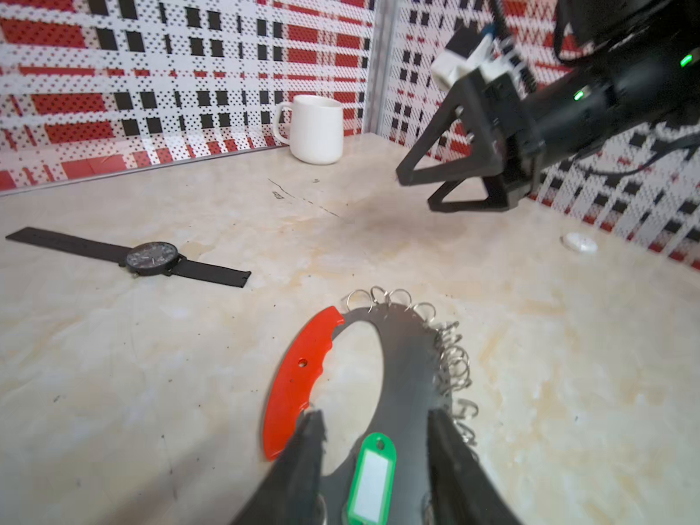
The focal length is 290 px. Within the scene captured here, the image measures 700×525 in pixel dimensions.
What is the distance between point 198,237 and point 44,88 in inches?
10.63

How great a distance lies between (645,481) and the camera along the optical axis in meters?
0.182

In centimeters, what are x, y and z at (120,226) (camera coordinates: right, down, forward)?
(-23.8, -3.5, 32.9)

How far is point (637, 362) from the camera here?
25.9 centimetres

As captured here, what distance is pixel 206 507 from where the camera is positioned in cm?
15.9

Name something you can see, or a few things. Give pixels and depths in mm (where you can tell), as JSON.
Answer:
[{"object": "green key tag", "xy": [371, 477], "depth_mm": 172}, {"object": "key ring", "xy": [407, 363]}]

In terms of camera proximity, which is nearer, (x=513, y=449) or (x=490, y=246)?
(x=513, y=449)

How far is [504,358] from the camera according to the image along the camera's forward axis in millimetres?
248

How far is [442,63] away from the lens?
10.30 inches

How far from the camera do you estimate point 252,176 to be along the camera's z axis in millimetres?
459

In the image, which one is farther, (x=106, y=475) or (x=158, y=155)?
(x=158, y=155)

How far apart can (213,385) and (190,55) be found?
0.474 m

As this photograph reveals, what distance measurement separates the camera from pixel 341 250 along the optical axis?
1.118 ft

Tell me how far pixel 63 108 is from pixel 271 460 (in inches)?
19.07

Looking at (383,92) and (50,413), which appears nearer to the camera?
(50,413)

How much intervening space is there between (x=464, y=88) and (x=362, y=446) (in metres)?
0.233

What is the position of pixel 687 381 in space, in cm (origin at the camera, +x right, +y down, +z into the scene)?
(31.1, 10.3, 24.7)

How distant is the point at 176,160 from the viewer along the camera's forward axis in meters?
0.514
